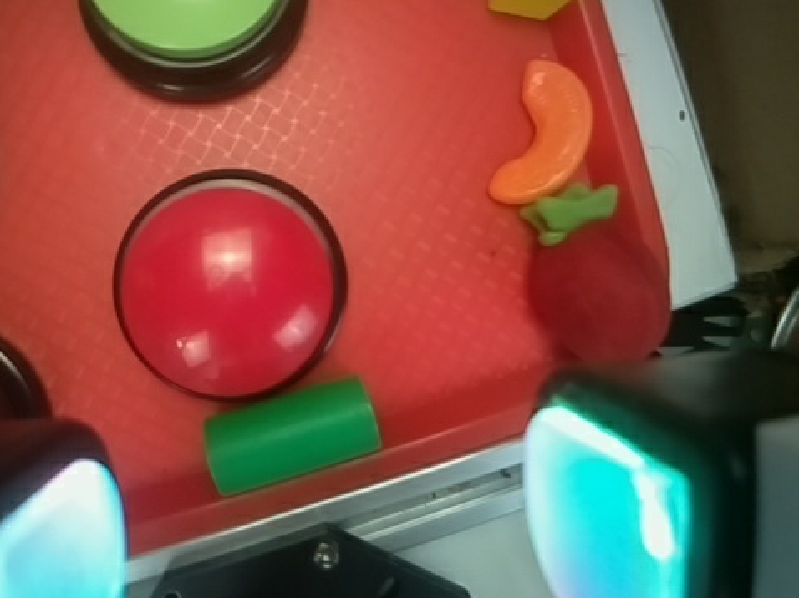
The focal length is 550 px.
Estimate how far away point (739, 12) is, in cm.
22.1
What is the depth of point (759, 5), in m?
0.212
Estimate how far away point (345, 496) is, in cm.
20.8
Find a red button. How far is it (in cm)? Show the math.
Pixel: (229, 264)
Edges: (231, 174), (231, 396)
Span in pixels = 396 - 174 = 222 px
Real span ≈ 7.6 cm
Depth = focal length · real span / span in pixels = 550 · 7.6 / 222 = 18.8 cm
